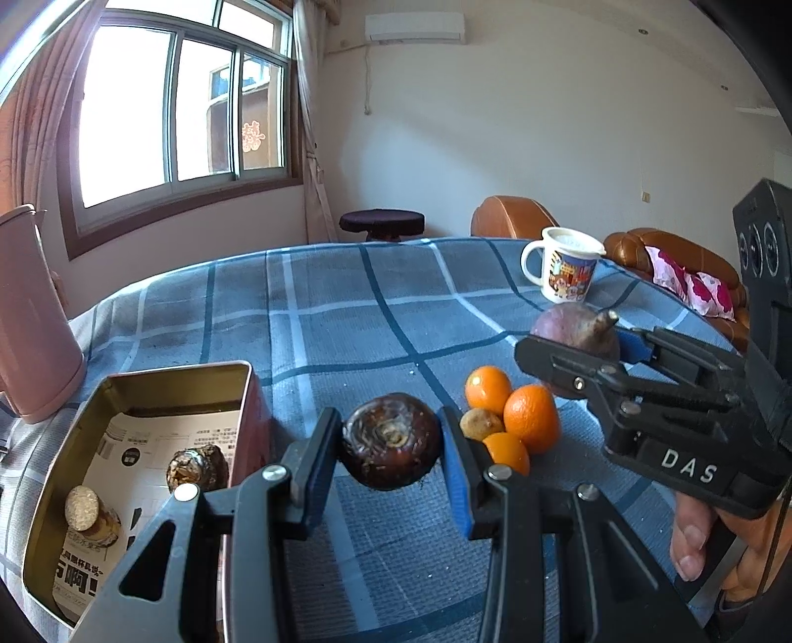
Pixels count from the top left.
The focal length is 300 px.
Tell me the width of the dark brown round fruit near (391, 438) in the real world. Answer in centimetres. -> roughly 3.7 cm
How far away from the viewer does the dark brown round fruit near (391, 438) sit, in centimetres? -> roughly 9.9 cm
